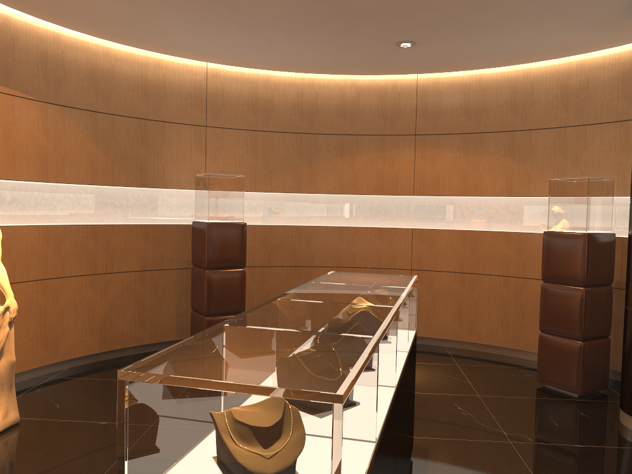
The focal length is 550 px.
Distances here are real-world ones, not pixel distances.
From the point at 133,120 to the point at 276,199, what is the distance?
1900 millimetres

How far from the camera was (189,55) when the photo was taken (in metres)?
6.02

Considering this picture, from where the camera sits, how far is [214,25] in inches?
197

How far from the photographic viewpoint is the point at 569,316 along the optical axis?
16.4ft

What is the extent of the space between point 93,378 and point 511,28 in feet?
16.5

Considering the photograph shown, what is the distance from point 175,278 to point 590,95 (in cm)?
490

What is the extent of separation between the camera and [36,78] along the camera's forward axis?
16.5 feet

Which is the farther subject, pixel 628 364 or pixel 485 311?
pixel 485 311

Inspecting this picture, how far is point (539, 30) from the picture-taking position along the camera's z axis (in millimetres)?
4931

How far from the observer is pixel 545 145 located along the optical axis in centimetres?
602

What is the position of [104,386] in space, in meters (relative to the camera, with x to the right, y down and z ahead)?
(-1.93, 1.36, 5.00)

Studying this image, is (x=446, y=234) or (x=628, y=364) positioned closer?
(x=628, y=364)

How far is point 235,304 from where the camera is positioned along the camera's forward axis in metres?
5.80

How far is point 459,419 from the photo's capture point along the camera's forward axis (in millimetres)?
4388

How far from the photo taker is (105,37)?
5440 mm

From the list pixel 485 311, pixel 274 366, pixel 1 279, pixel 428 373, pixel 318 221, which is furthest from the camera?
pixel 318 221

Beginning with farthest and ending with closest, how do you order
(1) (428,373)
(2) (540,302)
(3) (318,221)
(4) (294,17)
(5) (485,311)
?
(3) (318,221)
(5) (485,311)
(1) (428,373)
(2) (540,302)
(4) (294,17)

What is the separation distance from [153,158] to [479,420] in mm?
4242

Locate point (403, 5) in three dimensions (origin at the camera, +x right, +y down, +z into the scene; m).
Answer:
(0.71, -1.86, 4.40)

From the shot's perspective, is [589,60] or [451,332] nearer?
[589,60]

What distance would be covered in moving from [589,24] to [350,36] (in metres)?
2.10

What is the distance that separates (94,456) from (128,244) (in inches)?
108

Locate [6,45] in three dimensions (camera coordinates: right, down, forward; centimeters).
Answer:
(-268, -166, 475)
